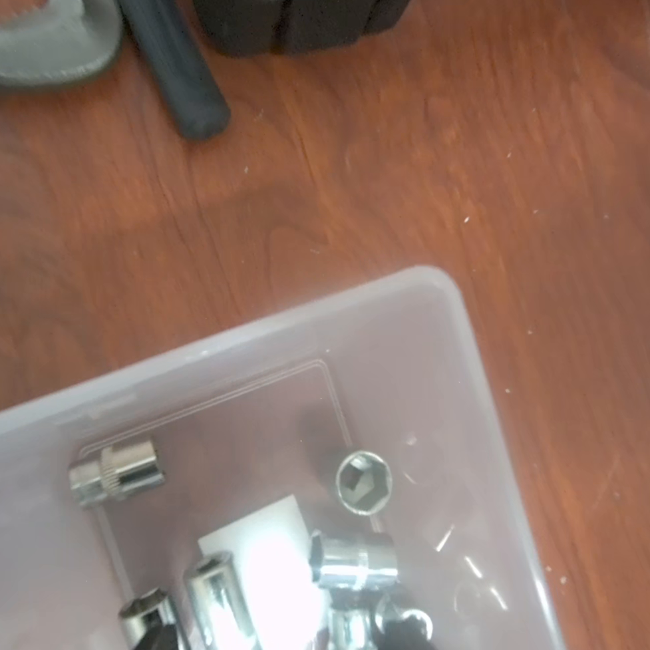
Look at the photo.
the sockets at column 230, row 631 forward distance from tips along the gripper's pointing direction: 3.2 cm.
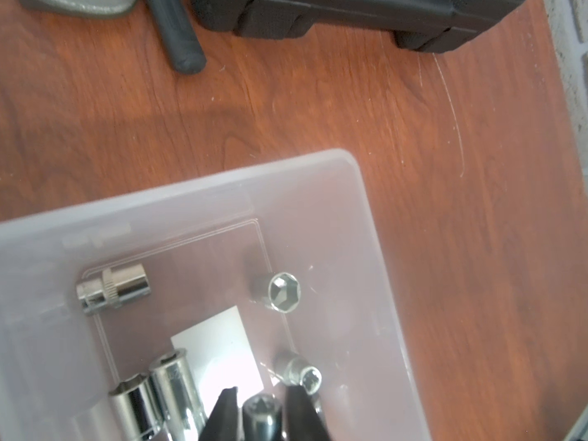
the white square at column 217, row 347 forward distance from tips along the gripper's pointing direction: 4.0 cm.
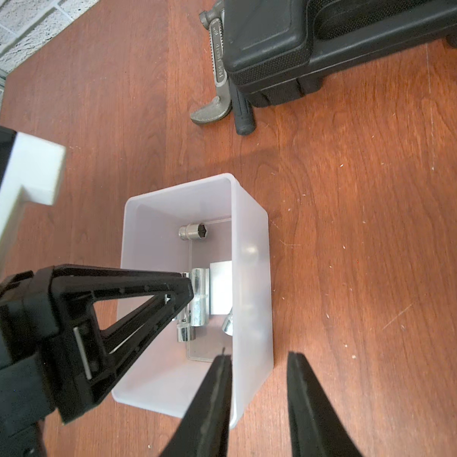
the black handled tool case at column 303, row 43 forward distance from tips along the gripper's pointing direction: 15.6 cm.
